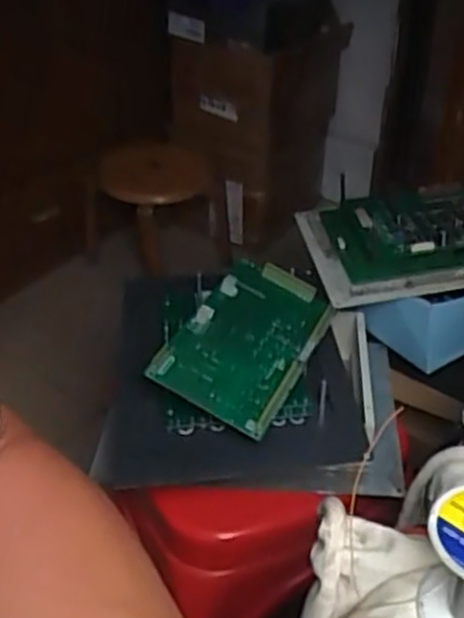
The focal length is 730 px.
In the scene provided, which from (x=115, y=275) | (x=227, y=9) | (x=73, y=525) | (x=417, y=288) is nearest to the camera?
(x=73, y=525)

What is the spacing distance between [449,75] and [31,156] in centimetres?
95.3

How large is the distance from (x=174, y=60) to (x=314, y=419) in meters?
1.136

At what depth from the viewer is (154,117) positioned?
67.90 inches

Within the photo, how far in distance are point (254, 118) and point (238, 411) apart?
104.9cm

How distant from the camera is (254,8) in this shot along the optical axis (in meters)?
1.377

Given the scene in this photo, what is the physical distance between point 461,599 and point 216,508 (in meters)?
0.343

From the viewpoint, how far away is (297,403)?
0.708 meters

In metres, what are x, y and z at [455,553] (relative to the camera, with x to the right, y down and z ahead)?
(0.110, 0.119, 0.361)

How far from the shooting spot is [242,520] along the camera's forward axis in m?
0.705

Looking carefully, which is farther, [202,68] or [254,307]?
[202,68]

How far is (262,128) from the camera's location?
1582mm

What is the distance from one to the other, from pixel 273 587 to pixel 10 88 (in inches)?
44.31

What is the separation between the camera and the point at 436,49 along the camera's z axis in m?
1.639

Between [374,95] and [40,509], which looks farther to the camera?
[374,95]

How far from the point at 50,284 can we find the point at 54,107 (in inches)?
17.55

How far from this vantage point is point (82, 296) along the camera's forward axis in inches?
69.94

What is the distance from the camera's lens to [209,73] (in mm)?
1571

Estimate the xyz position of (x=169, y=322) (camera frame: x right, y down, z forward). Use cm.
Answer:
(-6.5, 1.3, 79.5)

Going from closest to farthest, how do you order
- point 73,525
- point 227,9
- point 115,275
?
point 73,525, point 227,9, point 115,275

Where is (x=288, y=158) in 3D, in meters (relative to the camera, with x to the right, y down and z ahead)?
(0.128, -0.339, 1.620)

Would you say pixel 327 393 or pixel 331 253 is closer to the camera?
pixel 327 393

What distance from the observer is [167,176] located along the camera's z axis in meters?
1.634
